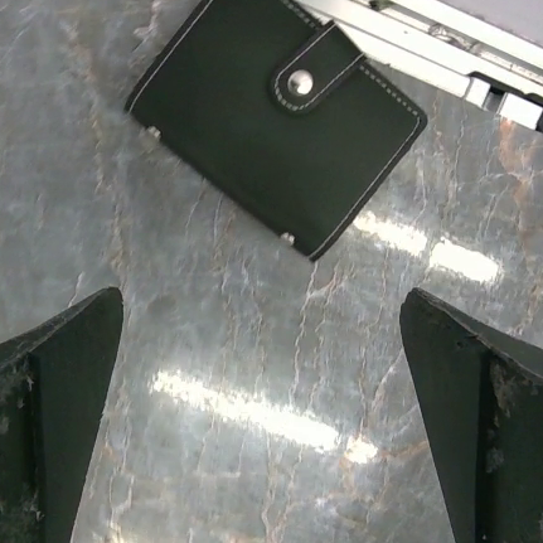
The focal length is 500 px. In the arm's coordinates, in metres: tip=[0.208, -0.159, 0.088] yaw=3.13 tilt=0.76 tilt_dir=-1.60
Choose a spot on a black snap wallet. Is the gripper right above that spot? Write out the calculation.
Black snap wallet: pixel (261, 95)
Going straight down, the gripper lands at: (257, 259)
Error right in the image ≈ 0.002 m
Error up in the image ≈ 0.071 m
Image right, in the arm's axes = (cos(yaw), sin(yaw)) = (cos(3.13), sin(3.13)) = (-1.000, 0.012)
Image up, in the arm's axes = (-sin(yaw), cos(yaw)) = (-0.012, -1.000)
Move = error right * image right + error up * image up = 0.002 * (-1.000, 0.012) + 0.071 * (-0.012, -1.000) = (-0.003, -0.071) m
Target = tip + move = (0.208, -0.159) + (-0.003, -0.071) = (0.205, -0.230) m
Length of the move = sqrt((-0.003)^2 + (-0.071)^2) = 0.071 m
Lined up (within 0.02 m)? 0.071 >= 0.02, so no
